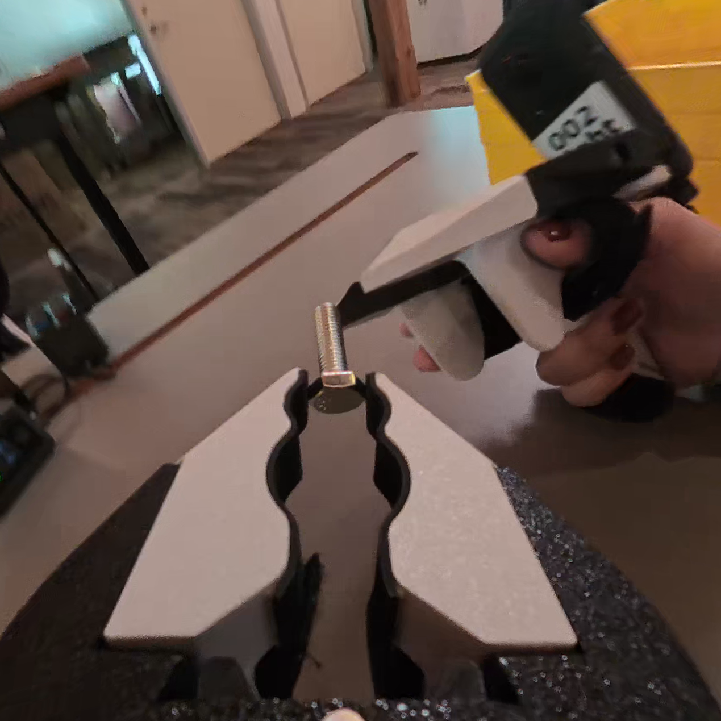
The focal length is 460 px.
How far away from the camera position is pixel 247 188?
3.193 metres

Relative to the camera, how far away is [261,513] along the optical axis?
0.259 feet

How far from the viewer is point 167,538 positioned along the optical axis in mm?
73

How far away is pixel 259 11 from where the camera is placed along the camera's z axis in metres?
4.054

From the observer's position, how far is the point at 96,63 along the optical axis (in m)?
3.488

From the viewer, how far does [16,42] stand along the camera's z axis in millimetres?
3032

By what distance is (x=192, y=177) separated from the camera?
388.2 centimetres

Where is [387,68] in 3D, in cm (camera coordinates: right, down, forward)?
(16.4, -197.1, 355.3)

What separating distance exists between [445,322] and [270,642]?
166 mm

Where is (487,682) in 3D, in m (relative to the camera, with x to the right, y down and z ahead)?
(0.017, 0.045, 0.058)

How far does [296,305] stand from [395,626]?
36.7 cm

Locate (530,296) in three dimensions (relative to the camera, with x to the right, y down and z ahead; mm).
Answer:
(60, -20, 173)

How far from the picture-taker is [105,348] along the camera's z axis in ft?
1.439

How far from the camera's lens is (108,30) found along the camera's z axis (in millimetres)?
3412
